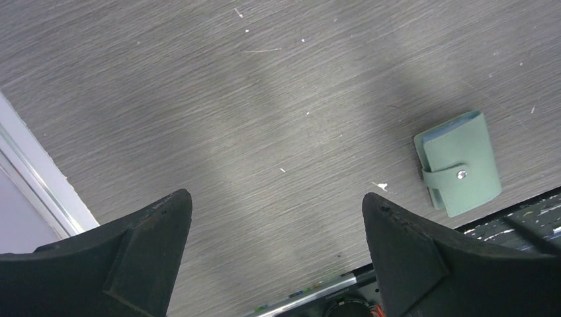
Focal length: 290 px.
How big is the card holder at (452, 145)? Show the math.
Actual size ≈ 10.7 cm
Edges: (447, 121), (469, 209)
Size in pixels = √((469 - 447)² + (209 - 121)²) = 91 px
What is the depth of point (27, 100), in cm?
28.0
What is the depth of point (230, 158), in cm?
31.4
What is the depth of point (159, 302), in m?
0.109
